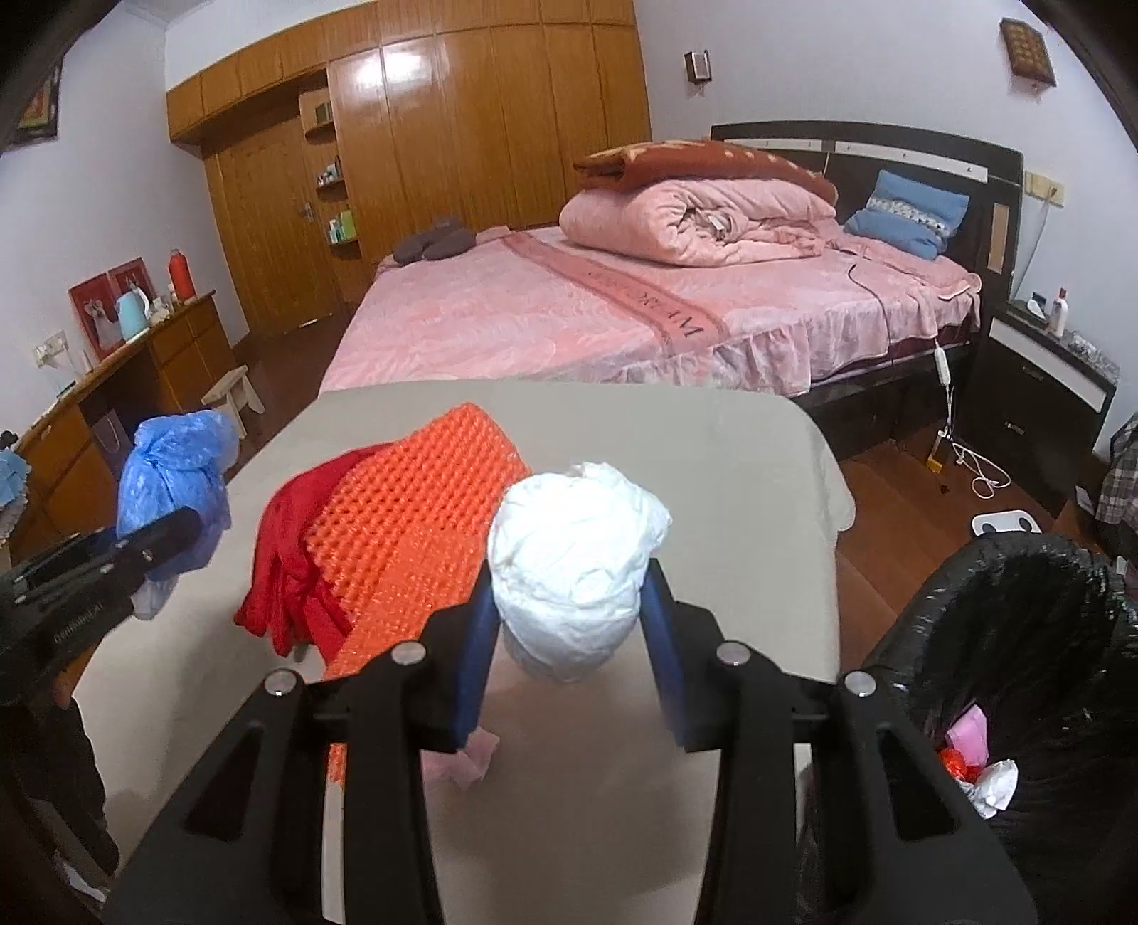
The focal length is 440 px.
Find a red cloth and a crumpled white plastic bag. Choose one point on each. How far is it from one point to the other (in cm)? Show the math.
Red cloth: at (299, 563), depth ~ 19.9 cm
Crumpled white plastic bag: at (577, 563), depth ~ 10.2 cm
Offset in the image plane ~ 15.1 cm
Depth offset = 19.9 - 10.2 = 9.7 cm
Straight-line distance = sqrt(offset in the image plane**2 + depth offset**2) = sqrt(15.1**2 + 9.7**2) = 17.9 cm
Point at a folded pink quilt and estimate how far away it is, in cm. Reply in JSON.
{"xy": [698, 221], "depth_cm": 93.2}
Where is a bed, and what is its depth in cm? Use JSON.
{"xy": [641, 314], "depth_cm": 75.2}
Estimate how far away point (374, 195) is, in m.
2.375
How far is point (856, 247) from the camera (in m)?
1.113
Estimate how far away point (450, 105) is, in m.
2.148
